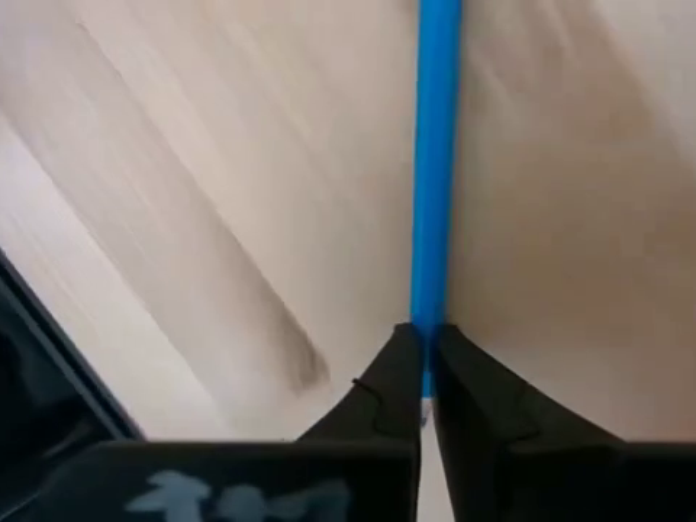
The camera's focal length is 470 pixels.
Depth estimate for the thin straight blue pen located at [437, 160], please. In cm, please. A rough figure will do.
~9 centimetres
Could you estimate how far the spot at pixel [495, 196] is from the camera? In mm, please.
~90 millimetres
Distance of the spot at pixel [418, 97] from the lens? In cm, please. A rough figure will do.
~9 centimetres
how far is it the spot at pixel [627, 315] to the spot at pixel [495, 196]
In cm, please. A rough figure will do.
~3 centimetres
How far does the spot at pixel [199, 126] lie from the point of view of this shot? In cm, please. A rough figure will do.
~11 centimetres
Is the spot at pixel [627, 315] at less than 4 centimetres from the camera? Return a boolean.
false
